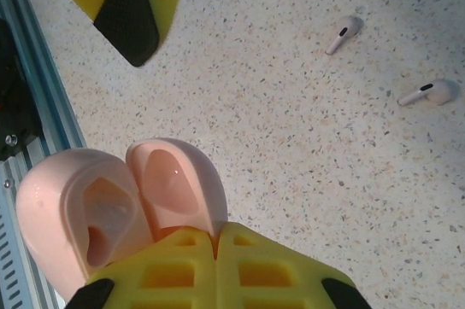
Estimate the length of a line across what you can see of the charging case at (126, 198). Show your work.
Physical size ≈ 5.0 cm
Edges: (25, 243), (210, 163)
Size in the image = √((210 - 25)² + (243 - 163)²) = 202 px
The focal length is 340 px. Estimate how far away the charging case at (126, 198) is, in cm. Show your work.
Depth = focal length · physical size / size in the image = 340 · 5.0 / 202 = 8.4 cm
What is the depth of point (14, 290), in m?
0.350
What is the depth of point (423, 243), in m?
0.215
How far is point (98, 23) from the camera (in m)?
0.090
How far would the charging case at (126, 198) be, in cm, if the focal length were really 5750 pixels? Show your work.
Depth = focal length · physical size / size in the image = 5750 · 5.0 / 202 = 142.3 cm
